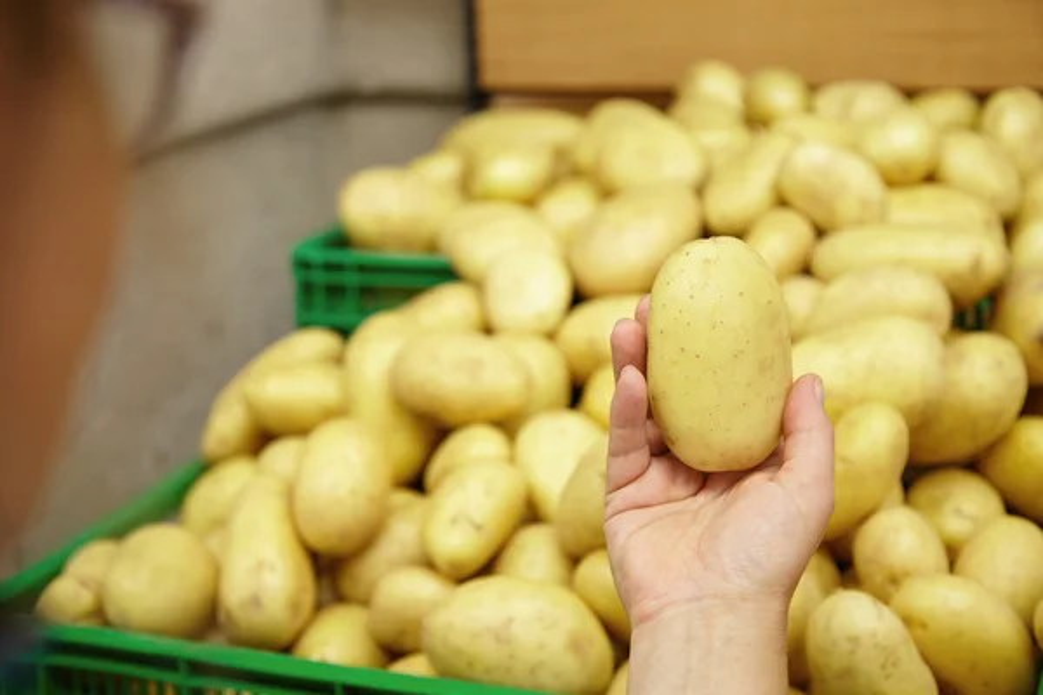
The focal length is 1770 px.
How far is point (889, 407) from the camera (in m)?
0.93
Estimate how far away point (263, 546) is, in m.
0.97
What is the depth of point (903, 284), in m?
1.01
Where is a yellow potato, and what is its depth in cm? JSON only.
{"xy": [718, 355], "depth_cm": 78.7}
